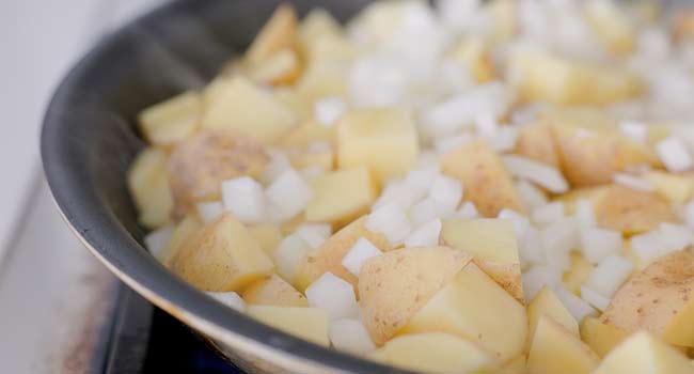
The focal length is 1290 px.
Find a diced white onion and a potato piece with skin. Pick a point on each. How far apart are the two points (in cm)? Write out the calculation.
Diced white onion: pixel (333, 296), depth ~ 25.7 cm
Potato piece with skin: pixel (473, 313), depth ~ 23.8 cm
Offset in the image plane ~ 2.6 cm
Depth offset = 25.7 - 23.8 = 1.9 cm
Straight-line distance = sqrt(offset in the image plane**2 + depth offset**2) = sqrt(2.6**2 + 1.9**2) = 3.2 cm
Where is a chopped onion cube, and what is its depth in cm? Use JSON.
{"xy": [536, 173], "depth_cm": 30.0}
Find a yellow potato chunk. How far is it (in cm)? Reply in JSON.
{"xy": [568, 80], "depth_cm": 34.3}
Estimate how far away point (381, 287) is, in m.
0.248
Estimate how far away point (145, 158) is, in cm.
32.0
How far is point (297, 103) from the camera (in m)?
0.341
